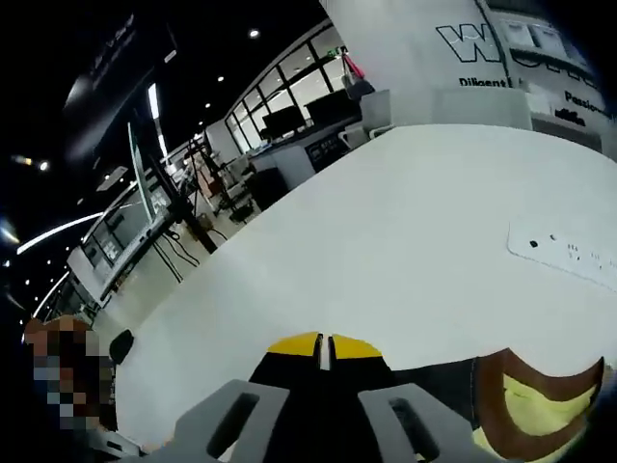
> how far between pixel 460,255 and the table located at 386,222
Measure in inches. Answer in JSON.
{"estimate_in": 4.2}
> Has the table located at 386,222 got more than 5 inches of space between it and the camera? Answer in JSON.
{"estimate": true}
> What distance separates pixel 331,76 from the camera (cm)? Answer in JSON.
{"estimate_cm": 258.9}
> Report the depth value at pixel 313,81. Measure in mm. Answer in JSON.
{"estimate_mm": 2846}
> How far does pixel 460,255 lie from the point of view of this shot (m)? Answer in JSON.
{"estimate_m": 0.161}
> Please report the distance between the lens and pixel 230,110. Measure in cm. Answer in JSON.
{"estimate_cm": 460.3}
